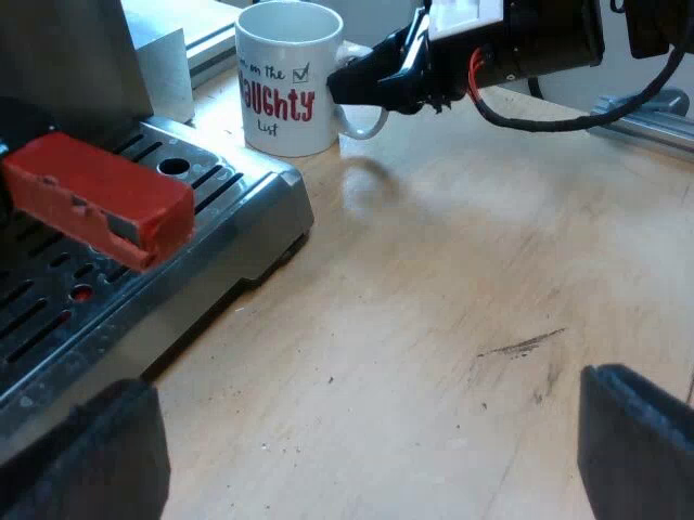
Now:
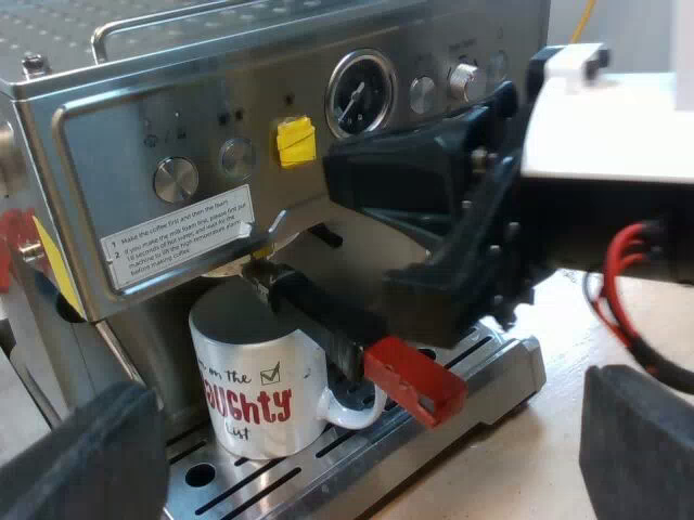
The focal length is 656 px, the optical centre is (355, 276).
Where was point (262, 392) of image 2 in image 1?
out of view
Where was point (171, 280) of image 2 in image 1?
out of view
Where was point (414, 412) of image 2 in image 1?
[113, 249]
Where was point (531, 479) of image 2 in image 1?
[310, 333]
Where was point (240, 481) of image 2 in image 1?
out of view
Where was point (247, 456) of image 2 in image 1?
out of view
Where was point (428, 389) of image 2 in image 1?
[125, 205]
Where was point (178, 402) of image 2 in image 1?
out of view
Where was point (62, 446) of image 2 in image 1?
on the gripper
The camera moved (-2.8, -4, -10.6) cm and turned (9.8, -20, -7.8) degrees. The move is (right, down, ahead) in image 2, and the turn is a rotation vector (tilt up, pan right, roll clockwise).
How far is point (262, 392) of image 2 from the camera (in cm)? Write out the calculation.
Match in image 1: out of view, so can't triangulate
Depth by eye ~ 40.7 cm
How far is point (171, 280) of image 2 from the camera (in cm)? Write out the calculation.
Match in image 1: out of view, so can't triangulate
Depth by eye ~ 29.6 cm
